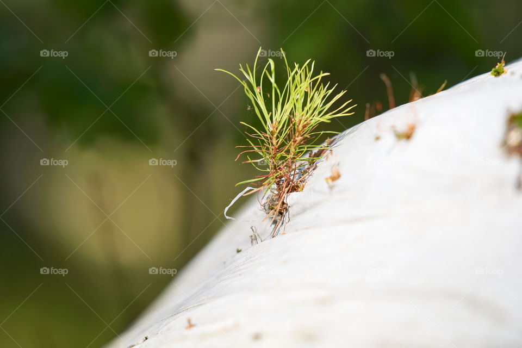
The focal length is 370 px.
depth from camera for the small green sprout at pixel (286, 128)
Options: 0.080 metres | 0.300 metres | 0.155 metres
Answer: 0.155 metres
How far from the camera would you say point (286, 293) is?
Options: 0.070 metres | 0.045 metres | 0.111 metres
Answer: 0.111 metres
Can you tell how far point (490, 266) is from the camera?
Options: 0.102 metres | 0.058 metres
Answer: 0.102 metres
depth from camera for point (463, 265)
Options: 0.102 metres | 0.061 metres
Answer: 0.102 metres
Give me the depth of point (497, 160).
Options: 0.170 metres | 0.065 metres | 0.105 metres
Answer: 0.105 metres
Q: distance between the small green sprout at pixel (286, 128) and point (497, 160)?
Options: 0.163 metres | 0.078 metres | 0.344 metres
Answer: 0.078 metres
